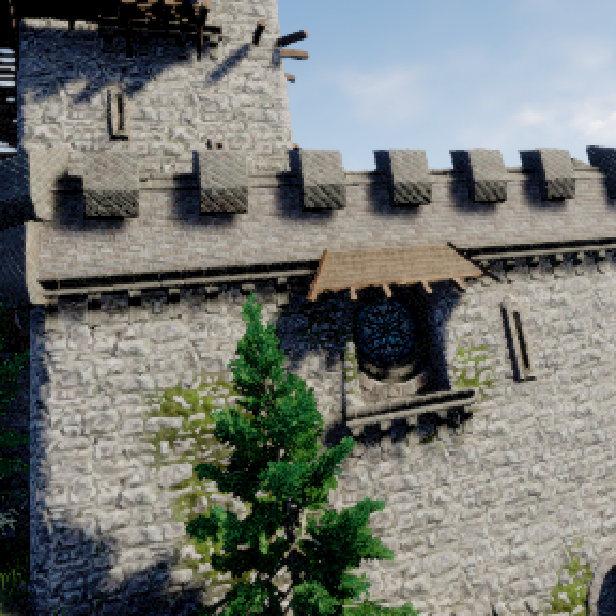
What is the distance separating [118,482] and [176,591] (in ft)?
9.71

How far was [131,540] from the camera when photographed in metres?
19.0

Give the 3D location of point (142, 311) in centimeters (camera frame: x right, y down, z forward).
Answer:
(-434, -11, 1978)

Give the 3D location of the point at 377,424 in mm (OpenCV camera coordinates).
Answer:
(2154, 3206, 20903)

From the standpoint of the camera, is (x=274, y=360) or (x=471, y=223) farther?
(x=471, y=223)

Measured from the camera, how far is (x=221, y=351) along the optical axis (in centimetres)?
2017

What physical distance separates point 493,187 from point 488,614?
41.6 ft

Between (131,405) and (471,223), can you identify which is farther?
(471,223)

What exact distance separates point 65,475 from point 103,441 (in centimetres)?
107

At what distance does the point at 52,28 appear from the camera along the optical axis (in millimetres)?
25749

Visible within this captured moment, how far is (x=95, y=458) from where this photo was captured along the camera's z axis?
19.0 m

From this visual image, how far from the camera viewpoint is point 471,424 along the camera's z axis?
21.6 meters

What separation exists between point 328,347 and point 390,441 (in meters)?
3.22

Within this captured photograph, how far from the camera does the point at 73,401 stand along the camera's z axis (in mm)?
19044

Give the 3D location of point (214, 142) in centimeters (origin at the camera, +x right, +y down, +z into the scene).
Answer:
(-352, -652, 2656)

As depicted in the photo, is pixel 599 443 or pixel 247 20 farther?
pixel 247 20

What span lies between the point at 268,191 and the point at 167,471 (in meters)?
7.98

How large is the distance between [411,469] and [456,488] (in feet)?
5.08

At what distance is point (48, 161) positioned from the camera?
19154 millimetres

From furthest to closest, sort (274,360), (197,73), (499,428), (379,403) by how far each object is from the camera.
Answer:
(197,73) > (499,428) > (379,403) > (274,360)

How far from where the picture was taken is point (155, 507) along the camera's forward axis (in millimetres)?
19191

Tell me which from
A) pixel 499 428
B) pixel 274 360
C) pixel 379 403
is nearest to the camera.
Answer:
pixel 274 360

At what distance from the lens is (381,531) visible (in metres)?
20.6
